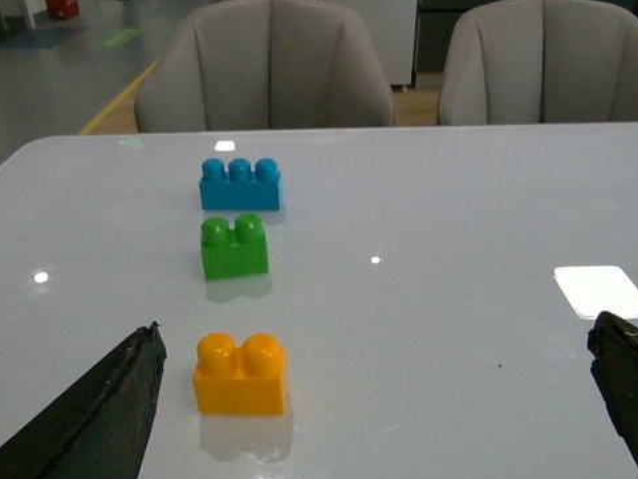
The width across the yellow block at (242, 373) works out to 6 cm.
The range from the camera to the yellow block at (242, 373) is 37 cm.
